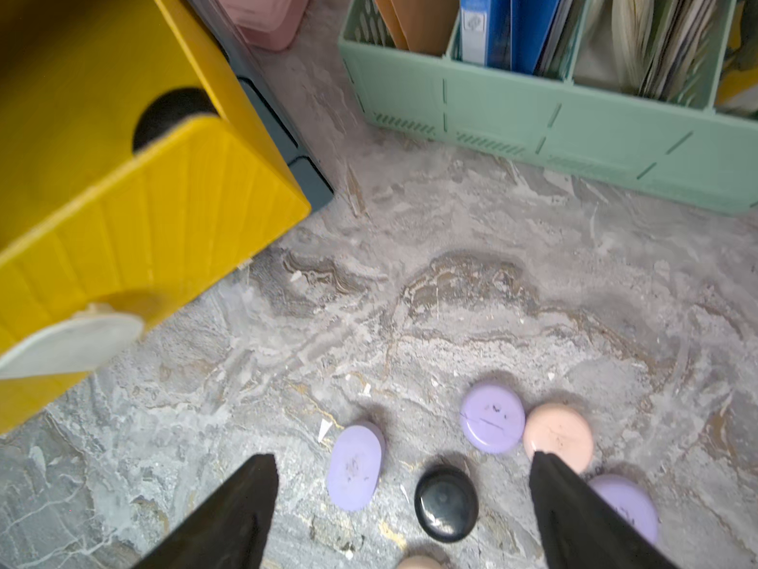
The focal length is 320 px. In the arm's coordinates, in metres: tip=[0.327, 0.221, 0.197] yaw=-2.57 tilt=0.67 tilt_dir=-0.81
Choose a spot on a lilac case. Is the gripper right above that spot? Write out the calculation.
Lilac case: pixel (630, 501)
Going straight down, the gripper lands at: (439, 394)
Offset right in the image: about 0.133 m
Offset up in the image: about -0.062 m
Image right, in the arm's axes = (cos(yaw), sin(yaw)) = (cos(-2.57), sin(-2.57)) = (-0.841, -0.541)
Image up, in the arm's axes = (-sin(yaw), cos(yaw)) = (0.541, -0.841)
Move = offset right * image right + offset up * image up = 0.133 * (-0.841, -0.541) + (-0.062) * (0.541, -0.841) = (-0.145, -0.020) m
New position = tip + move = (0.327, 0.221) + (-0.145, -0.020) = (0.182, 0.201) m
Length of the move = sqrt((-0.145)^2 + (-0.020)^2) = 0.146 m
Lined up (within 0.02 m)? 0.146 >= 0.02, so no
